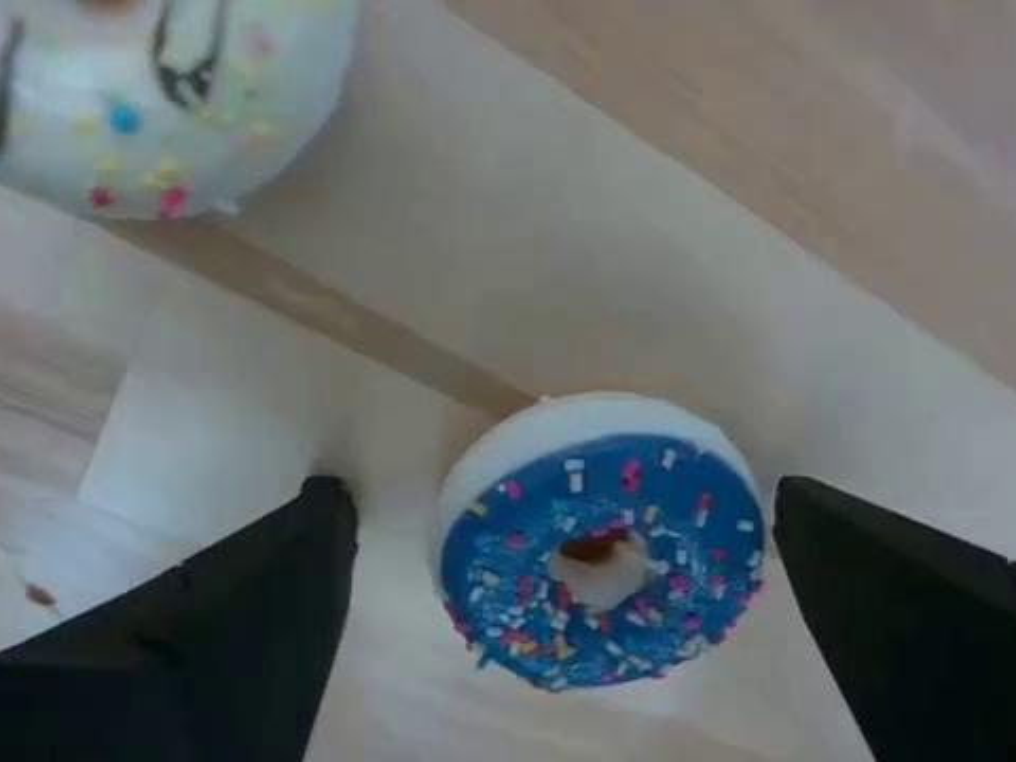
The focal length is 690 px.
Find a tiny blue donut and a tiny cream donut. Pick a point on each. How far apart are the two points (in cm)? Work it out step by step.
Tiny blue donut: pixel (606, 466), depth ~ 8.0 cm
Tiny cream donut: pixel (134, 106), depth ~ 6.1 cm
Offset across the image ~ 5.6 cm
Depth offset = 8.0 - 6.1 = 1.9 cm
Total distance = sqrt(offset across the image**2 + depth offset**2) = sqrt(5.6**2 + 1.9**2) = 5.9 cm
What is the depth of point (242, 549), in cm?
8.1
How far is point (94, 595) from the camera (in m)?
0.110
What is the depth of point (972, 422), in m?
0.109
